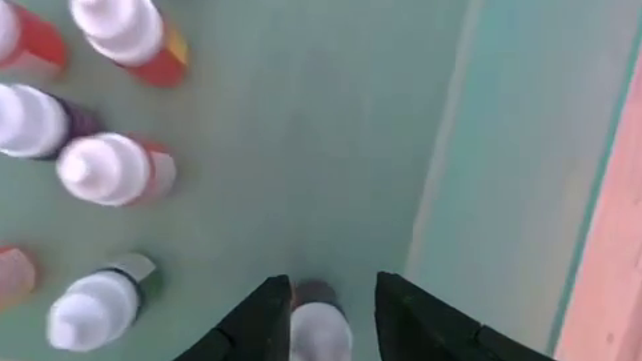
Estimate the distance between the fingertips and the white cap @ 321,336.

1.3 cm

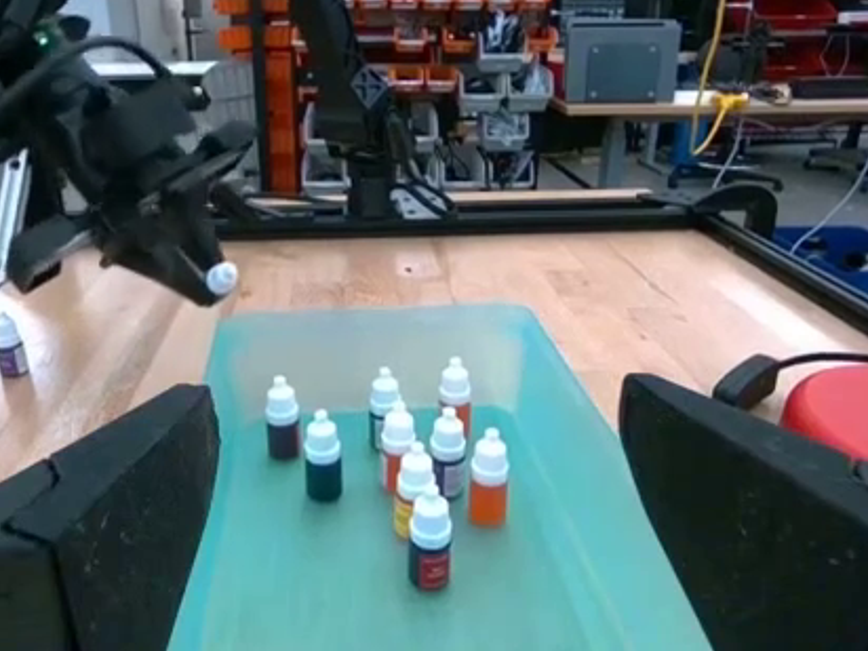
Estimate the distance between the fingertips and the bottle @ 487,510.

24.3 cm

